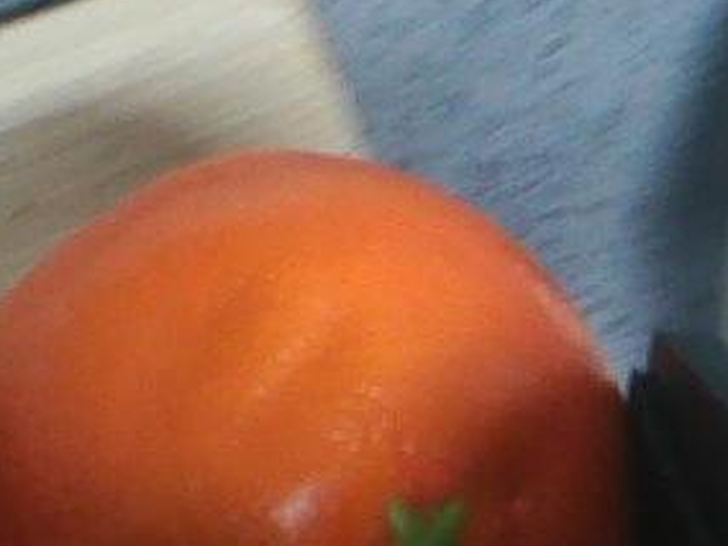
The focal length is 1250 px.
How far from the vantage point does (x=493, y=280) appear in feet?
0.360

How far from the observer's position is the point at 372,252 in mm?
106

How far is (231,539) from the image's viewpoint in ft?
0.305

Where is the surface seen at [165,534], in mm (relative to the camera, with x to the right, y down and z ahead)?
(-14, 19, 93)

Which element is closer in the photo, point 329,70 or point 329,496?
point 329,496

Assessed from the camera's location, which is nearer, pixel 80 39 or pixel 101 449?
pixel 101 449

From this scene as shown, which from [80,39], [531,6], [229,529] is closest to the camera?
[229,529]

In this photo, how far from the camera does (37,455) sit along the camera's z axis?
9.9cm

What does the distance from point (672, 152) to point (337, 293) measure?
0.141 meters

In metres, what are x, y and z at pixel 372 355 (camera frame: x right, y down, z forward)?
(0.001, 0.006, 0.099)

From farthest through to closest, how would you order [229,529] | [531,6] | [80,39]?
[531,6], [80,39], [229,529]

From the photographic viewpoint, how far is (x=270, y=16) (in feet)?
0.593

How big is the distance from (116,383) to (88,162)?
0.078 metres

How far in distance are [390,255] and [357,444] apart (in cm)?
1.8

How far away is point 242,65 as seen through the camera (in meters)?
0.179

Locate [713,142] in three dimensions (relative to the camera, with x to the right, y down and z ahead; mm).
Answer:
(63, -24, 232)

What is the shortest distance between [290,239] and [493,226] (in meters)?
0.023

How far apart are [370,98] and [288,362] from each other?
0.371 feet

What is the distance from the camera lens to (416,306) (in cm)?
10.3

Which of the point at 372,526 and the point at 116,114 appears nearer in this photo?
the point at 372,526

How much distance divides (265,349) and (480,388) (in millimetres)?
18

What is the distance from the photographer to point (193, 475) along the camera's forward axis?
0.309 ft

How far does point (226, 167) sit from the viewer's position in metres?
0.119
